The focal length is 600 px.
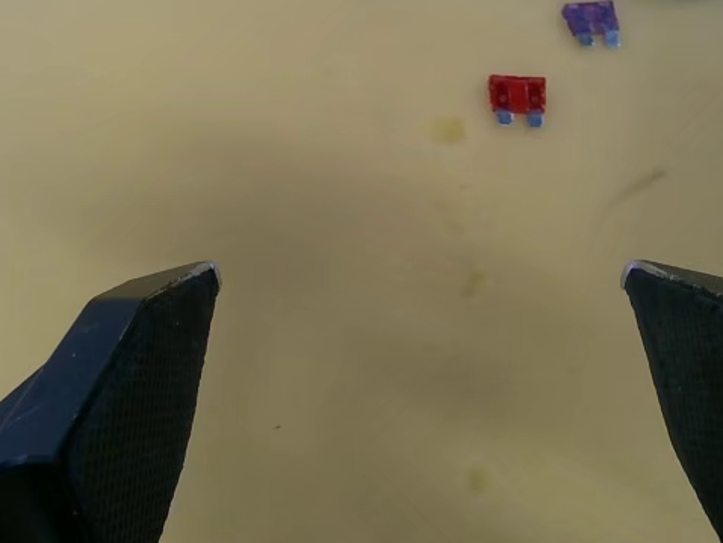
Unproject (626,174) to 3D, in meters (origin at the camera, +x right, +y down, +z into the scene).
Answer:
(0.083, -0.031, 0.184)

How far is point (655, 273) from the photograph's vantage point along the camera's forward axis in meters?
0.095

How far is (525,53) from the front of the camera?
0.677ft

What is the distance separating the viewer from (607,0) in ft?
0.697

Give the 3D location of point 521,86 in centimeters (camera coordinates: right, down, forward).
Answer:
(5.2, -6.1, 19.0)

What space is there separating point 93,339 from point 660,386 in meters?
0.082

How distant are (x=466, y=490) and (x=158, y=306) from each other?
7.8cm

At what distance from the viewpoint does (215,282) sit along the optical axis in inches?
4.19

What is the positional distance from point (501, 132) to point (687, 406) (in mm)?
124

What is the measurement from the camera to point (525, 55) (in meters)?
0.207

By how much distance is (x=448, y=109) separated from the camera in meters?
0.194

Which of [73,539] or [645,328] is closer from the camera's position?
[73,539]

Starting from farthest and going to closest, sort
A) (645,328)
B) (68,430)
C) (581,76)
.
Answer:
(581,76), (645,328), (68,430)

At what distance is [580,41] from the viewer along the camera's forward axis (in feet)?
0.680

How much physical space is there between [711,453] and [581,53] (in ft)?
0.550

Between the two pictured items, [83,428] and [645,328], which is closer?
[83,428]

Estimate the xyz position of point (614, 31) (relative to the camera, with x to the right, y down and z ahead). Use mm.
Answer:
(92, -87, 207)

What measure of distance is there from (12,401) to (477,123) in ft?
0.529

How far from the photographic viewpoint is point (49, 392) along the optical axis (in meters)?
0.062

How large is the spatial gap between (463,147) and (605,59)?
6.8 centimetres

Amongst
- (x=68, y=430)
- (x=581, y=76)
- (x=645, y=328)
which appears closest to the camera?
(x=68, y=430)

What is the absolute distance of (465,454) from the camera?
0.129 metres

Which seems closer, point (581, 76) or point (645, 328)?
point (645, 328)
